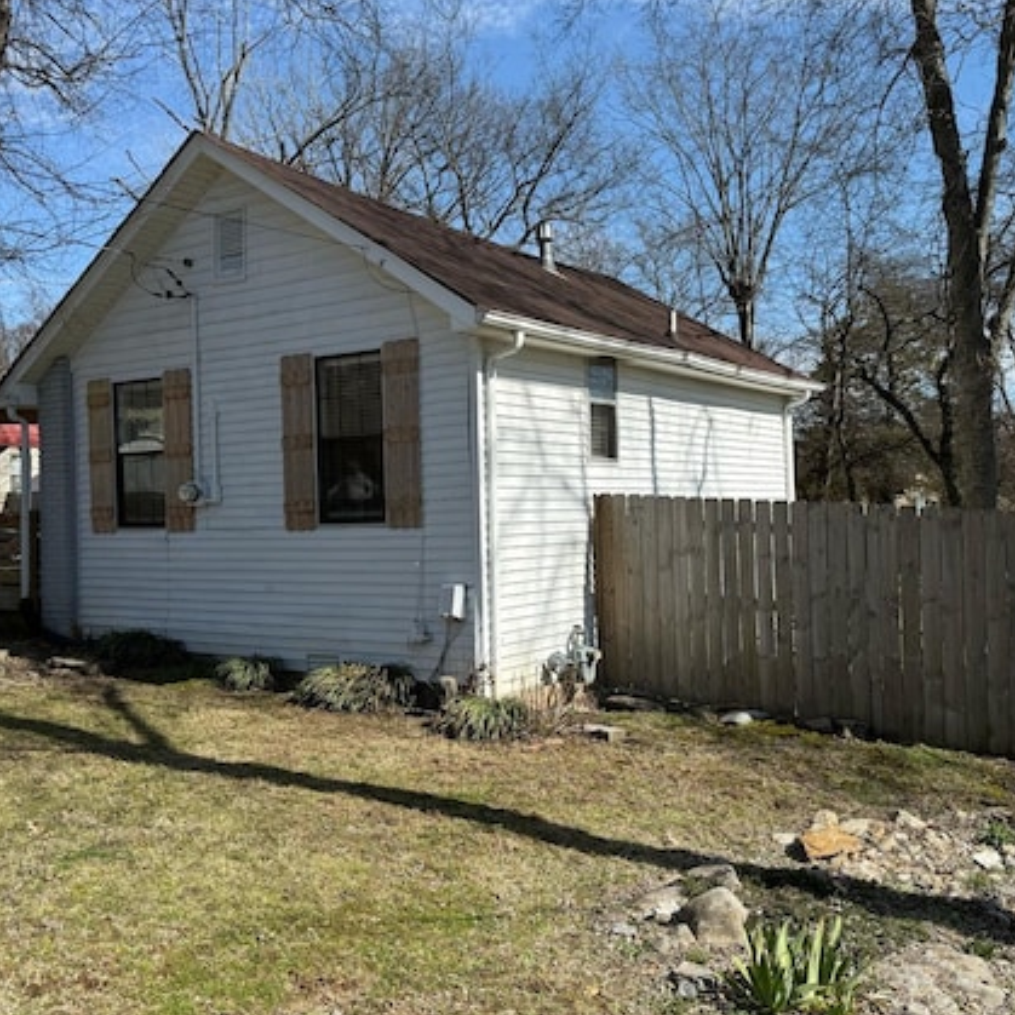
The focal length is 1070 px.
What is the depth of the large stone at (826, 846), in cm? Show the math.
Edges: (797, 845), (862, 841)
Real span ≈ 31.6 cm
Span in pixels = √((862 - 797)² + (845 - 841)²) = 65 px
Distance from the camera = focal length × real span / span in pixels = 1070 × 31.6 / 65 = 520.2 cm
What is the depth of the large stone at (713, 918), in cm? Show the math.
Edges: (679, 918), (748, 918)
Real span ≈ 26.4 cm
Span in pixels = 748 - 679 = 69 px
Distance from the camera = focal length × real span / span in pixels = 1070 × 26.4 / 69 = 409.4 cm
